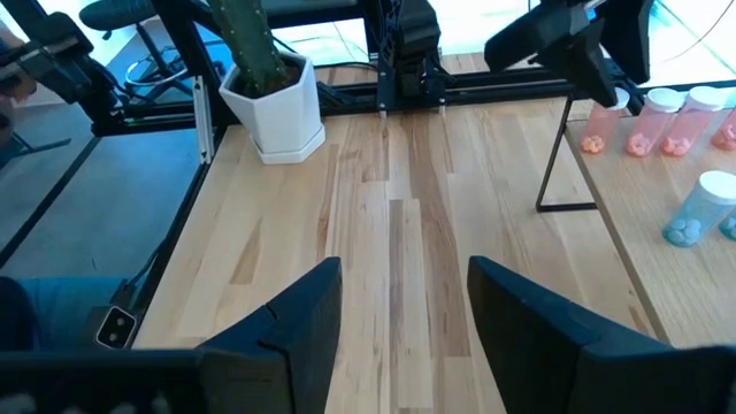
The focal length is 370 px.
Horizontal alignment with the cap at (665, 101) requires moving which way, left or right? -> right
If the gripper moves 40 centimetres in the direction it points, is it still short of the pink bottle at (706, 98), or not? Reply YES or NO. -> NO
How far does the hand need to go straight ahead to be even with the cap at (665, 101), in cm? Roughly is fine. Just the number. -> 23
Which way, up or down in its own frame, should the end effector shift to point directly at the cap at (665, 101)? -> up
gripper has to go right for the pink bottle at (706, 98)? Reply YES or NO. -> YES
